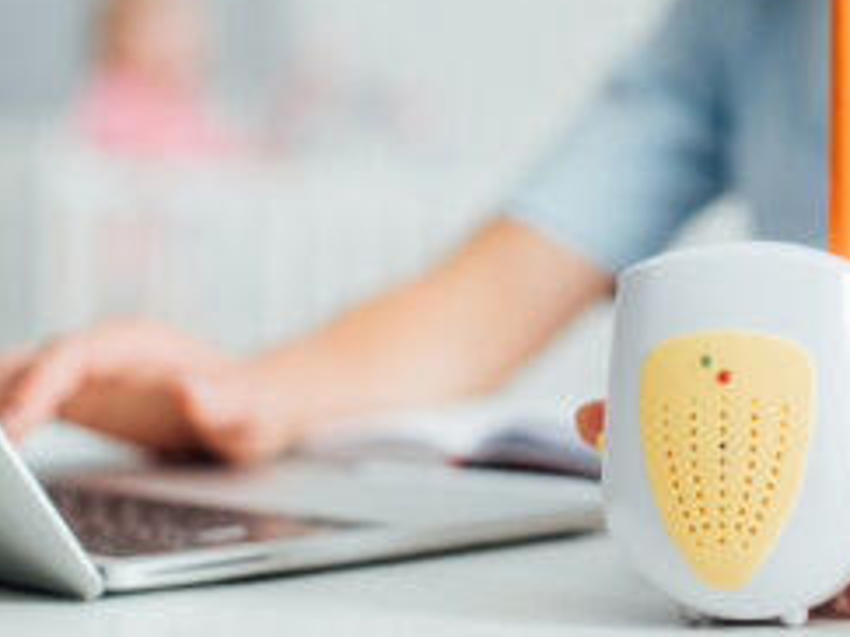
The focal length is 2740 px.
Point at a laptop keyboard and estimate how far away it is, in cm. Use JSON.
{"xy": [169, 523], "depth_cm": 92.0}
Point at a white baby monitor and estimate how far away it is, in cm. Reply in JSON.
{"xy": [757, 390], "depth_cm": 75.1}
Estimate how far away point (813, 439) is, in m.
0.753
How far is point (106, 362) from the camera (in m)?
1.149
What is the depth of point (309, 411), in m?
1.234
